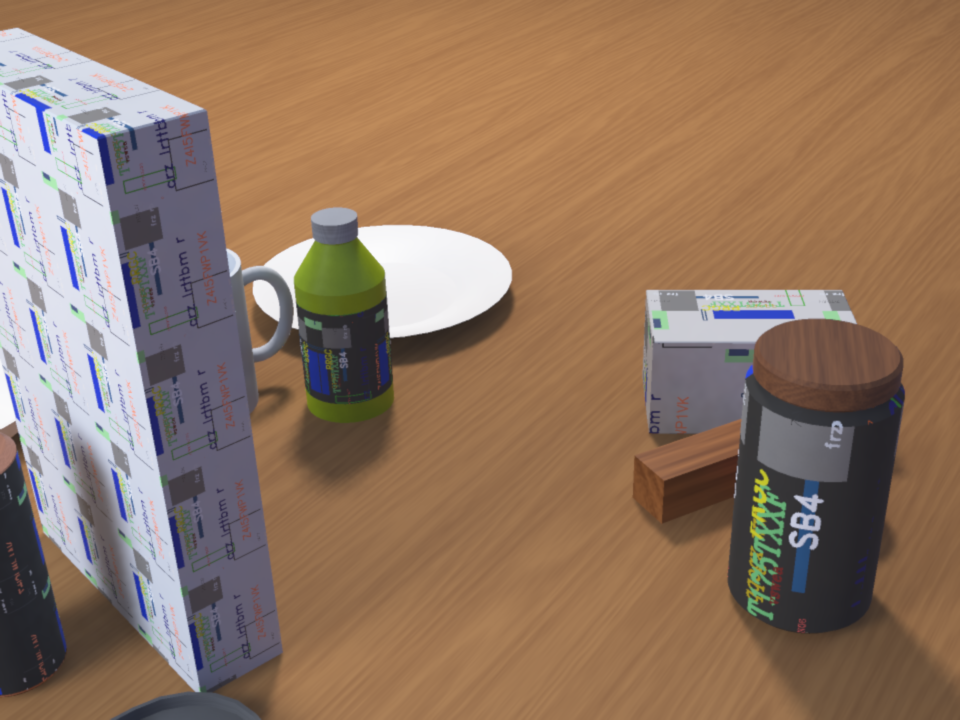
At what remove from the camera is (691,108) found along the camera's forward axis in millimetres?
1408

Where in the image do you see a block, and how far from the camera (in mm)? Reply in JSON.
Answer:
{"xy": [688, 473], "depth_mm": 734}

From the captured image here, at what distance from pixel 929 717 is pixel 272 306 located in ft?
1.866

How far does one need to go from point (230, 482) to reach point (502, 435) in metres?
0.277

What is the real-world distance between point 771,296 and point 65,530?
0.475m

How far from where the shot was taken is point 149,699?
0.628 metres

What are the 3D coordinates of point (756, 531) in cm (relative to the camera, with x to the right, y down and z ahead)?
(14.1, 8.8, 63.7)

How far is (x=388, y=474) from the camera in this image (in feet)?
2.607

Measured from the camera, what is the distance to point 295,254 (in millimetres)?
1052

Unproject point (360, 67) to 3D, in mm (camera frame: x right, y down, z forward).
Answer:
(-152, -372, 1585)

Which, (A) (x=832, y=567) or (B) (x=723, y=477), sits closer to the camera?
(A) (x=832, y=567)

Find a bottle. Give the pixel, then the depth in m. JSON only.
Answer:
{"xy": [343, 322], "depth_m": 0.812}

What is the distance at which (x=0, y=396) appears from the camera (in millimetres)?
874

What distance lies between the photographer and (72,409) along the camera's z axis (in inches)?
24.53

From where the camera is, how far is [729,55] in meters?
1.586

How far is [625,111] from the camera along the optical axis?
140.5cm

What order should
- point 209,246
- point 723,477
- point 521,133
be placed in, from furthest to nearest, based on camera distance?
point 521,133, point 723,477, point 209,246

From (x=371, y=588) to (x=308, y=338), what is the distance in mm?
199

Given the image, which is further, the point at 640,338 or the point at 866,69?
the point at 866,69
